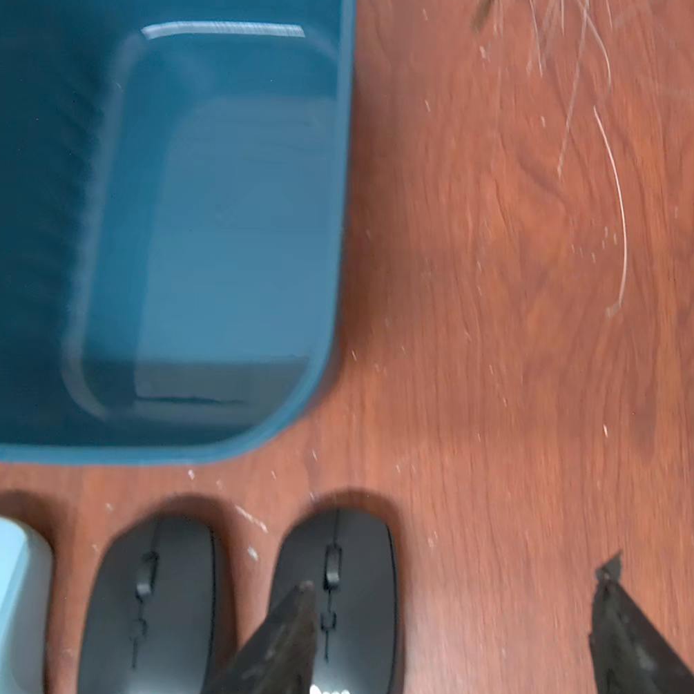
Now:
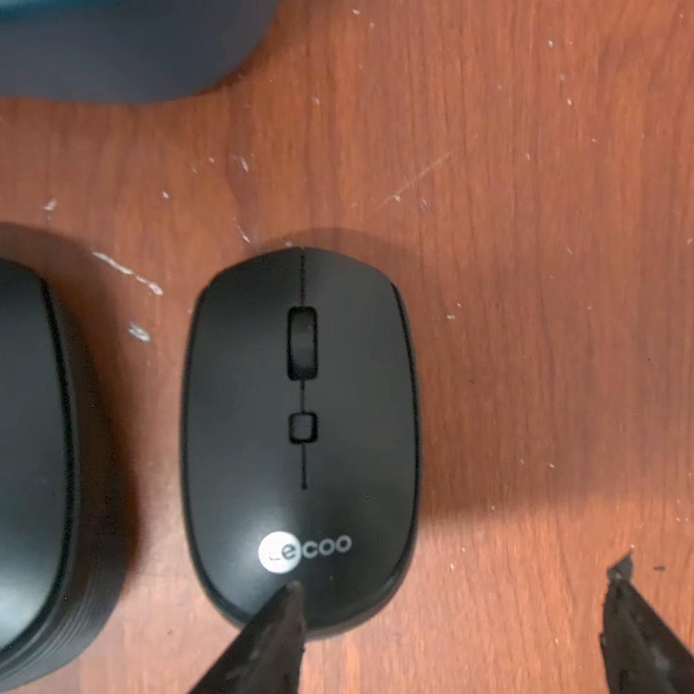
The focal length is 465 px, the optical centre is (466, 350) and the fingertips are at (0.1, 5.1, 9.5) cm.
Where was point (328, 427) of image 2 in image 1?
[342, 620]
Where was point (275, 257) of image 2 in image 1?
[324, 513]
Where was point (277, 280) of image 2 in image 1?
[323, 528]
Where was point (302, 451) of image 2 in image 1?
[326, 635]
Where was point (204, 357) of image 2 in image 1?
[282, 575]
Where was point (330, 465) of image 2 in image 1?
[341, 644]
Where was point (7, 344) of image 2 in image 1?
[193, 565]
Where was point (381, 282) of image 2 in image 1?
[382, 526]
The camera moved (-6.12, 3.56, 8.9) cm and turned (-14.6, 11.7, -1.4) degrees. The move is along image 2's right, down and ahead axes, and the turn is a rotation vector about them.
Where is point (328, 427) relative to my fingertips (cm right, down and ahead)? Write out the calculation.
In image 1: (342, 620)
Lens distortion: small
With the camera's turn undone = (342, 620) rotated by (14.6, -11.7, 1.4) degrees = (247, 489)
Parallax in x = 247 − 328 = -81 px
Pixels from centre = 247 − 466 = -219 px
Depth = (focal length × move right − pixels from centre × move ahead) / parallax = (465 × (-6.12) − (-219) × 8.9) / (-81) = (-2845.8 − (-1949.1)) / (-81) = -896.7 / (-81) = 11.1 cm
Right of the camera = (x − centre x) × depth / focal length = (328 − 466) × 11.1 / 465 = -3.3 cm
Down from the camera = (y − centre y) × depth / focal length = (427 − 350) × 11.1 / 465 = 1.8 cm
Offset = (right, down, depth) − fingertips = (-3.3, 1.8, 11.1) − (0.1, 5.1, 9.5) = (-3.4, -3.3, 1.6) cm
Between the fingers? no
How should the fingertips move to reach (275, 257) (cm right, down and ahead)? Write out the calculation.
In image 1: (324, 513)
Lens distortion: small, but non-square pixels can throw off triangulation
Depth by eye ≈ 11.4 cm
Right of the camera ≈ -4.7 cm
Down from the camera ≈ -2.1 cm
Offset = (right, down, depth) − fingertips = (-4.7, -2.1, 11.4) − (0.1, 5.1, 9.5) = (-4.8, -7.2, 1.9) cm
Between the fingers? no
